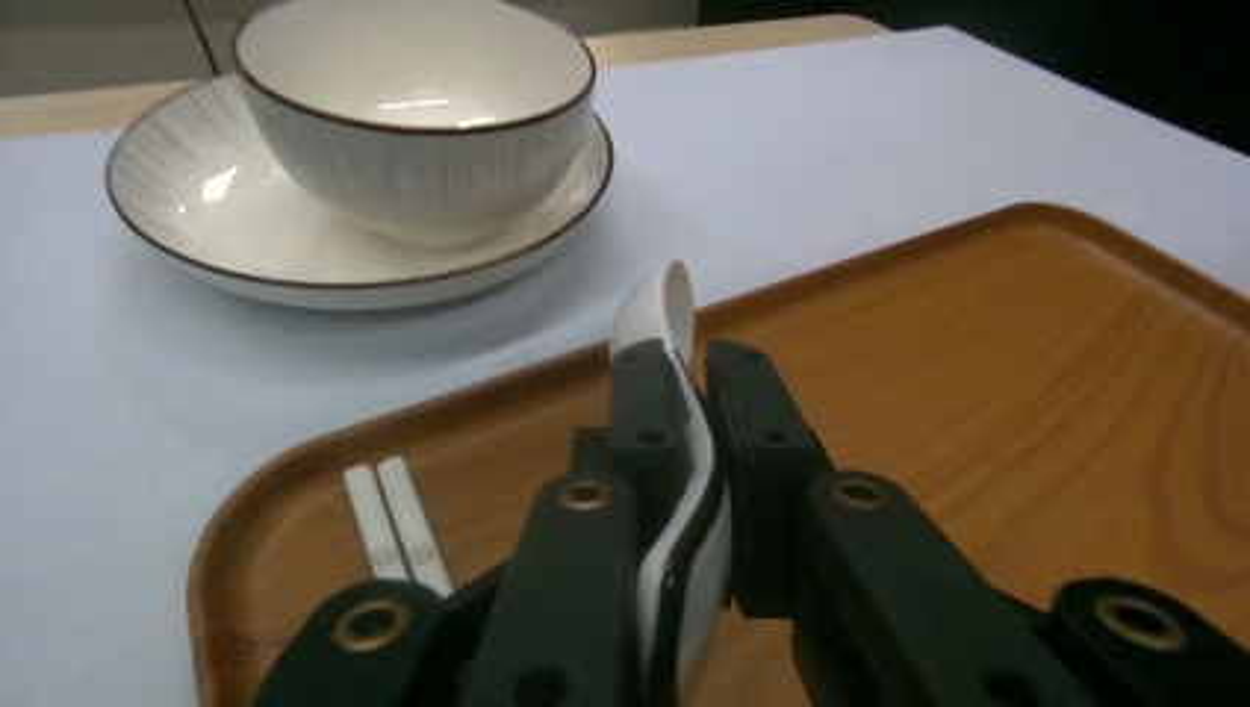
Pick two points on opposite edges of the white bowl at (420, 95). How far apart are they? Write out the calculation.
Actual size ≈ 10.0 cm
Opposite edges: (257, 123), (585, 123)
Size in pixels = 585 - 257 = 328 px
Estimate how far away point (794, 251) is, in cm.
28.2
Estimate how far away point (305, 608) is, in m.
0.149
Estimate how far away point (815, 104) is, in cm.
39.6
